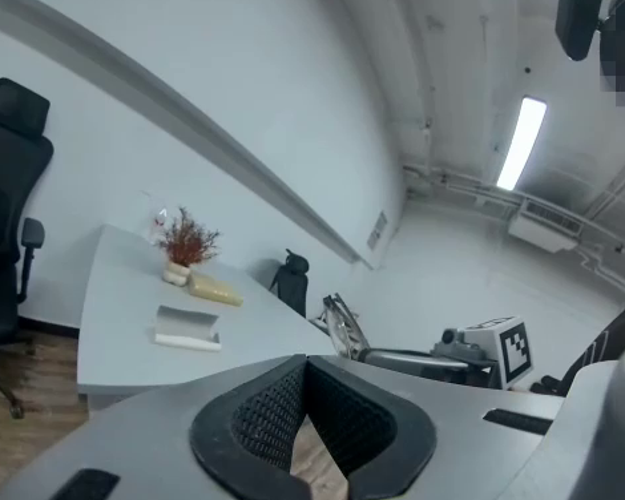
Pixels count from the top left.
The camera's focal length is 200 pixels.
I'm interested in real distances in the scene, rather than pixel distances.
1. Can you measure the spot at pixel (422, 206) to the spot at pixel (283, 157)?
307.2 cm.
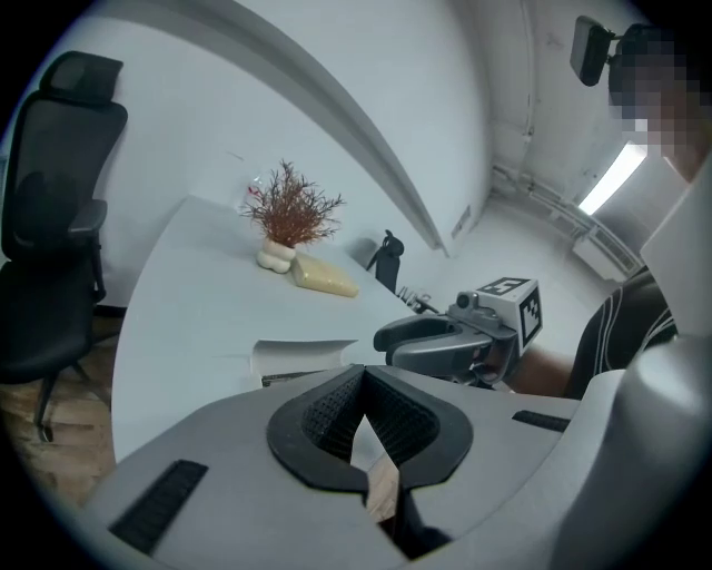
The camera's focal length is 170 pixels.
2. Can you measure the spot at pixel (436, 182) to the spot at pixel (480, 168)?
118.7 cm.
